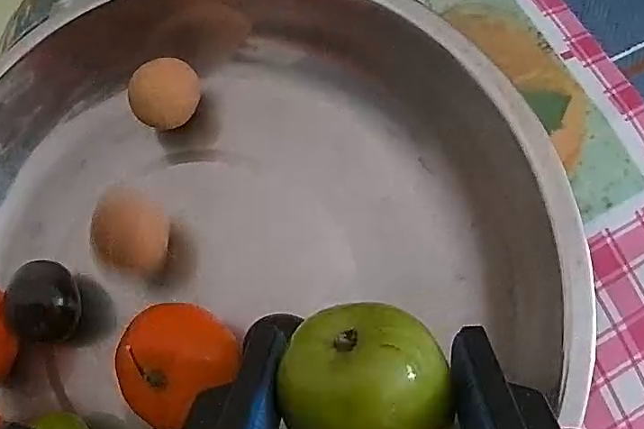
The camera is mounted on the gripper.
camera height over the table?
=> 0.159 meters
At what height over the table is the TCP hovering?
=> 0.026 meters
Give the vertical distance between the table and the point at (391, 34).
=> 0.025 meters
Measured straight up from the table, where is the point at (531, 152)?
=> 0.032 meters
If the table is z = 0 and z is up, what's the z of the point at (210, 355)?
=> 0.026 meters
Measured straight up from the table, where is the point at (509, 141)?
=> 0.029 meters
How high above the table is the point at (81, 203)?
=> 0.000 meters
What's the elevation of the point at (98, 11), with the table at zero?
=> 0.029 meters
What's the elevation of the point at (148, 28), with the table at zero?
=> 0.017 meters
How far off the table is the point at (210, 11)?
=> 0.019 meters
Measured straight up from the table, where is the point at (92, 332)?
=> 0.000 meters
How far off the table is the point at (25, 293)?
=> 0.019 meters
